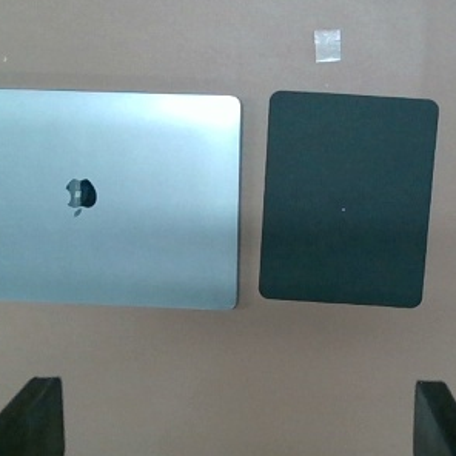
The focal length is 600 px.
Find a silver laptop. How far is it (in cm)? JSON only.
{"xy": [76, 196], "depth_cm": 57.5}
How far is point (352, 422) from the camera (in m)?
0.603
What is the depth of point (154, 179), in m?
0.572
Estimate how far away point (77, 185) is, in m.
0.574
